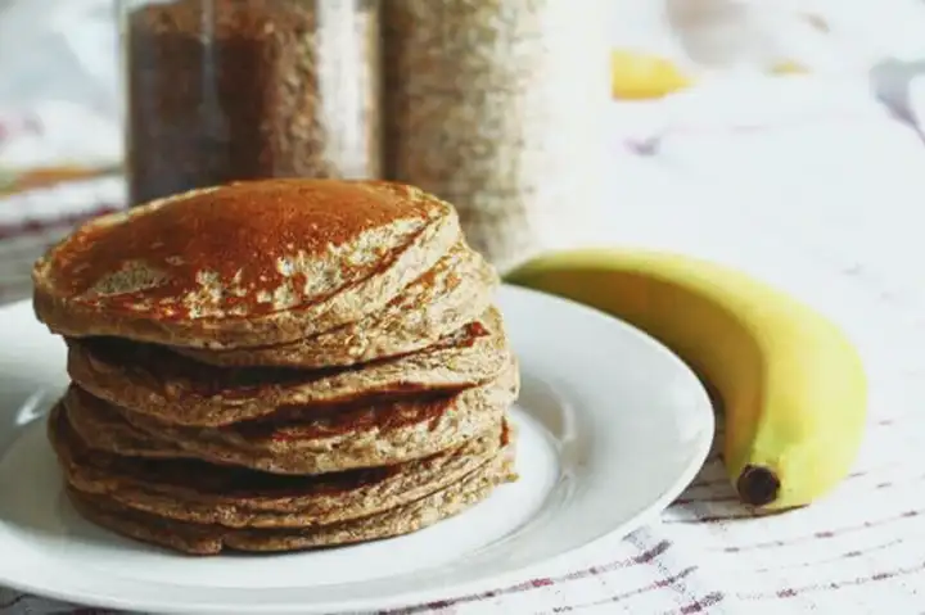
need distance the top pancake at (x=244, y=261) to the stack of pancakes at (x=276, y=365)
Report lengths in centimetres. 2.9 centimetres
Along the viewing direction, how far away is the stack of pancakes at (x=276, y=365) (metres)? 0.545 metres
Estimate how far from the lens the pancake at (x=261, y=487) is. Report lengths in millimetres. 558 millimetres
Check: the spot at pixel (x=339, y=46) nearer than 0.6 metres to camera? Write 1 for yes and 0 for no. 0
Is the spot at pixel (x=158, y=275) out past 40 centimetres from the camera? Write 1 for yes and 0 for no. 1
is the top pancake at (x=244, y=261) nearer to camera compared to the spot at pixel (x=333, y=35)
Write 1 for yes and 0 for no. 1
